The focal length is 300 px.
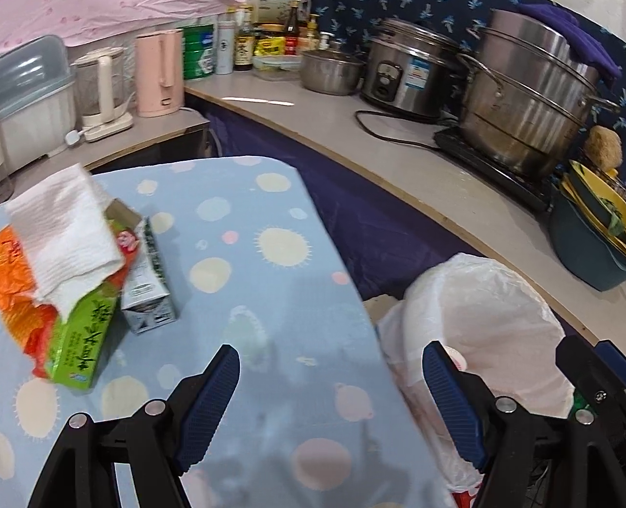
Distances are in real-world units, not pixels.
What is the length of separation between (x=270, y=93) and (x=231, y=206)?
1.557 ft

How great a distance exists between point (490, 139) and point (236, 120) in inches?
24.47

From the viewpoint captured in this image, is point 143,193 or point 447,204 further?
point 447,204

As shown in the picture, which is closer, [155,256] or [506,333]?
[155,256]

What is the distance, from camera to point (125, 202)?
35.7cm

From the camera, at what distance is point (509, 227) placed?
0.42 meters

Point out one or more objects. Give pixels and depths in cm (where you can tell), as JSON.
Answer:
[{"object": "small grey carton", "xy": [149, 284], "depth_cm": 23.2}, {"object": "white paper towel", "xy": [64, 232]}, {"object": "plastic dish rack", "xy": [13, 101]}, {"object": "blue spotted table", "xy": [279, 290], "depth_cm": 31.1}, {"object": "green carton", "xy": [81, 344], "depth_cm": 18.3}, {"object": "pink kettle", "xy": [158, 74], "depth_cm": 59.6}]

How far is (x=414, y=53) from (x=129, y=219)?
0.70 m

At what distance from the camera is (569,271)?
37.1 cm

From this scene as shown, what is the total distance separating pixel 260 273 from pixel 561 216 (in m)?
0.49

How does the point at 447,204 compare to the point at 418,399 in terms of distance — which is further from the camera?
the point at 447,204

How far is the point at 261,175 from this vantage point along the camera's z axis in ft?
1.50

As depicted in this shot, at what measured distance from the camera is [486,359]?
1.332 feet

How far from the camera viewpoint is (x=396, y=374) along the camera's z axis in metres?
0.27

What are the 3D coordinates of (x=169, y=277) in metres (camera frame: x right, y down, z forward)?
(-0.155, 0.024, 0.295)

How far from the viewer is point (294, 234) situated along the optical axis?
37.6 cm

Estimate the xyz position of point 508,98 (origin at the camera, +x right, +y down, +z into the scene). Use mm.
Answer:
(349, -289, 400)

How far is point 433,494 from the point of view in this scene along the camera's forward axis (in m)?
0.18
